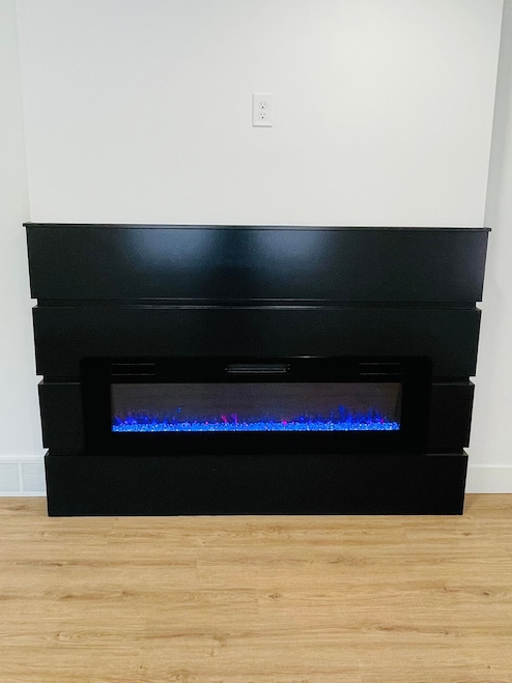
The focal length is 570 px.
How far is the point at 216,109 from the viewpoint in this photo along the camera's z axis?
2.12m

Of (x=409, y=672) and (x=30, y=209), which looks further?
(x=30, y=209)

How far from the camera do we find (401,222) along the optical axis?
7.35ft

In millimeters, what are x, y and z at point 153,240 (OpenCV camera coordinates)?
(-399, -395, 2201)

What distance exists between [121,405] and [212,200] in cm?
95

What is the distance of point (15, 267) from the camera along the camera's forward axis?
2.42 meters

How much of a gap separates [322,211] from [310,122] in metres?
0.34

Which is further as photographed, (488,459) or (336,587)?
(488,459)

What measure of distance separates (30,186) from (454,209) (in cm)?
168

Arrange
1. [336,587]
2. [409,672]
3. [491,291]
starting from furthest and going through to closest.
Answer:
[491,291], [336,587], [409,672]

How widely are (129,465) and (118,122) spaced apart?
1405 mm

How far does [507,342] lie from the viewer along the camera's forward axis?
2549 mm

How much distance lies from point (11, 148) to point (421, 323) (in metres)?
1.83

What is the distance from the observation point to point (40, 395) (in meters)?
2.38

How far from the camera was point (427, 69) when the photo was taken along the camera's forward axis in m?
2.10

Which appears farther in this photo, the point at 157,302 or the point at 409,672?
the point at 157,302

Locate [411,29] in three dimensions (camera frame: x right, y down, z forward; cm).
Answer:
(59, -117, 206)

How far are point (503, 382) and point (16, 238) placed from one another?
225cm

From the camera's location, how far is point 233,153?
7.11 feet

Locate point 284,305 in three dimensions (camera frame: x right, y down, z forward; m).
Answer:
(0.12, -0.15, 2.29)

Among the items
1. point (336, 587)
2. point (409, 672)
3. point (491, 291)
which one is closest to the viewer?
point (409, 672)

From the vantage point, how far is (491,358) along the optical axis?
2568 millimetres

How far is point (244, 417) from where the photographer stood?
97.2 inches
